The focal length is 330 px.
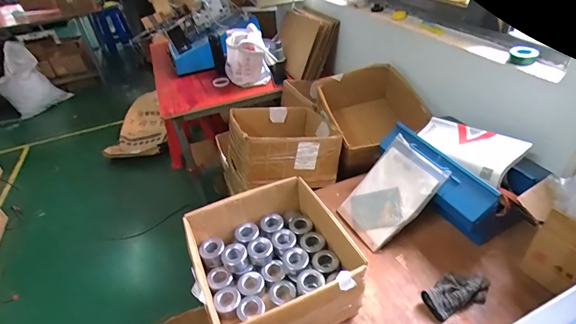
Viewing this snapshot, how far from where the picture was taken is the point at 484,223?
30.86 inches

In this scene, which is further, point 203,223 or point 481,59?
point 481,59

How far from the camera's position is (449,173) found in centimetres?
80.8

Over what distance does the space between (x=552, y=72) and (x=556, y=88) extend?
0.171 feet

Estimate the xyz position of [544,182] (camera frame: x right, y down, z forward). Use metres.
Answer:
(0.576, 0.046, 0.748)

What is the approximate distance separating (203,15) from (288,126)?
92.5 cm

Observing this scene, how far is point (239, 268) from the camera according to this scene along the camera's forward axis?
2.649 ft

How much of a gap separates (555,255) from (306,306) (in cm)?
54.7

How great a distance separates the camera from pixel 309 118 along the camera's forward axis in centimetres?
133.3

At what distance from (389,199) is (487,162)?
25.2cm

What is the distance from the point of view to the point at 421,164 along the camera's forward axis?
86.2 cm

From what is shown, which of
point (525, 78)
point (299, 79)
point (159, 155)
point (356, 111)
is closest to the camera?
point (525, 78)

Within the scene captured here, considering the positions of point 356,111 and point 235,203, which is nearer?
point 235,203

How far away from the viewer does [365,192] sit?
37.75 inches

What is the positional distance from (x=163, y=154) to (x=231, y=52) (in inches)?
45.33

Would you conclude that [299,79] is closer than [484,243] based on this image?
No

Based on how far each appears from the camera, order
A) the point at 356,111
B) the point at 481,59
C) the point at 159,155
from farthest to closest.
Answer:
the point at 159,155
the point at 356,111
the point at 481,59

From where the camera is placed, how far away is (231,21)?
6.478ft

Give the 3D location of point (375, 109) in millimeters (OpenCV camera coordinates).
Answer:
(356, -215, 1348)

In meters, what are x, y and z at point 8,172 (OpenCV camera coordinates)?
(-1.918, 0.071, 2.278)

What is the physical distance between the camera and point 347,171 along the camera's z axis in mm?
1108

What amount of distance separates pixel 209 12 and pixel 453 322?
173.4 centimetres

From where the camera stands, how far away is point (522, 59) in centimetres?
83.2
